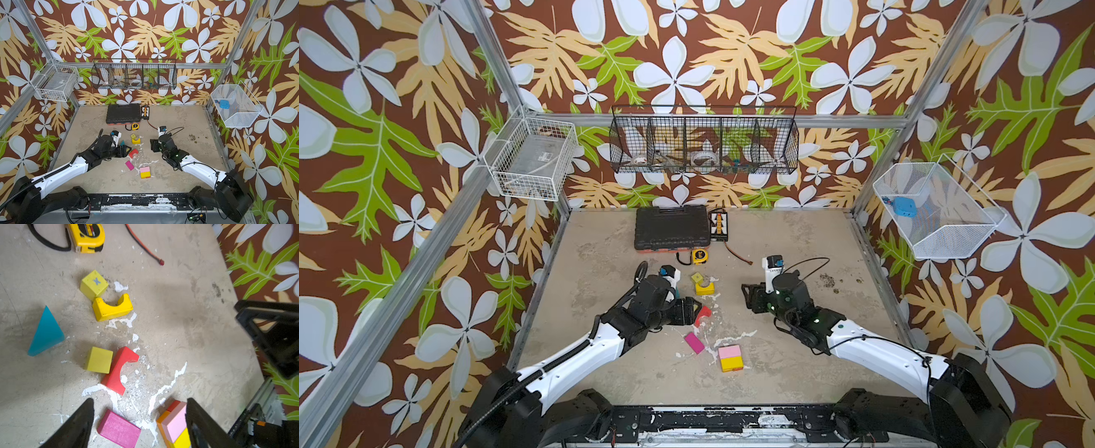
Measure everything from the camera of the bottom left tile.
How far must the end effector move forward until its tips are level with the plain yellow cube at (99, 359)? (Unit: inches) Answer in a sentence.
Moving straight along its axis, the tool tip reaches the level of the plain yellow cube at (99, 359) after 3.1 in.
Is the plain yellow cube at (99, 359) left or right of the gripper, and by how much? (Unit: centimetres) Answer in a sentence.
The left/right displacement of the plain yellow cube at (99, 359) relative to the tool tip is 5.4 cm left.
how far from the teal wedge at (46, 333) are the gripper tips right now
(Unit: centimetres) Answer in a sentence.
The distance from the fingertips to the teal wedge at (46, 333) is 13.2 cm.
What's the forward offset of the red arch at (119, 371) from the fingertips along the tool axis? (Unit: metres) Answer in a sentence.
Along the gripper's pointing direction, the red arch at (119, 371) lies ahead of the fingertips by 0.079 m.
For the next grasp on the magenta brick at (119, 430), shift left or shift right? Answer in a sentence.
To bring the tool in line with the magenta brick at (119, 430), nudge it left.
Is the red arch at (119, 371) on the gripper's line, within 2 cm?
No.
